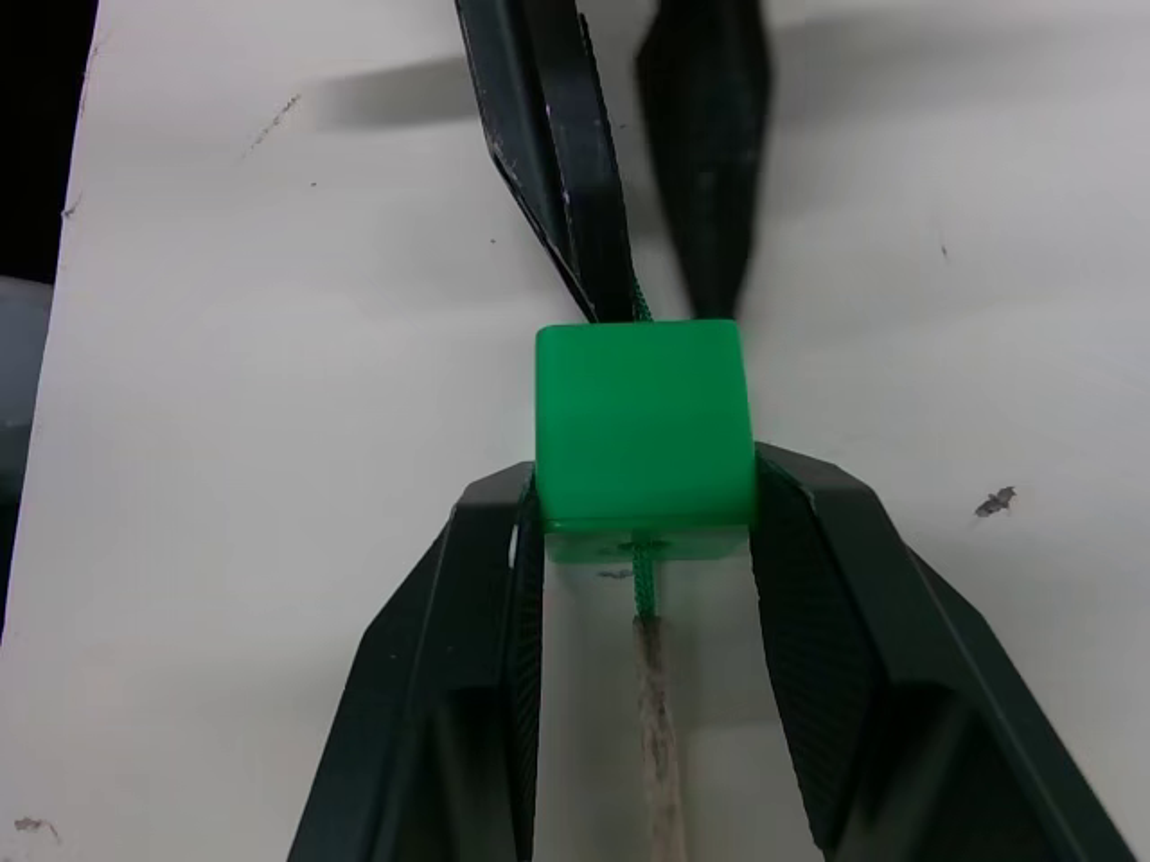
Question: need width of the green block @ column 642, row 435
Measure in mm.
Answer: 26 millimetres.

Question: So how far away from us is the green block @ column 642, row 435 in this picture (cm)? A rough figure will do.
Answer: 8 centimetres.

